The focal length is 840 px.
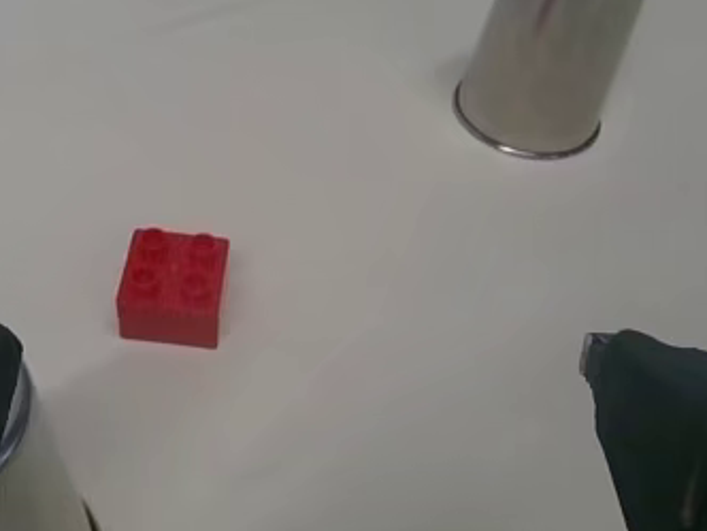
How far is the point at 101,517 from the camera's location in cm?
22.1

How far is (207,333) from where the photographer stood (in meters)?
0.25

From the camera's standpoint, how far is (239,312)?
0.27 metres

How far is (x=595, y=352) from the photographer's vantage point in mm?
108

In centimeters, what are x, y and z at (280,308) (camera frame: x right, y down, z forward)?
(-2.4, 1.4, 27.4)

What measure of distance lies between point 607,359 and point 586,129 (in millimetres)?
251

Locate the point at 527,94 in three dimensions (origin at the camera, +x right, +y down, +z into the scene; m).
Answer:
(0.063, -0.063, 0.323)

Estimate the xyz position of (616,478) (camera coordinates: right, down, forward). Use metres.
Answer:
(0.030, 0.024, 0.100)

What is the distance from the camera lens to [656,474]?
0.09 metres

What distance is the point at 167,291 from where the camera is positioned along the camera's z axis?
0.24 meters

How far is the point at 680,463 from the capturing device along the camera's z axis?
0.08 meters

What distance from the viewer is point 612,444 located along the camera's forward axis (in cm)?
9.9

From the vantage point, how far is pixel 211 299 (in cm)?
24.5
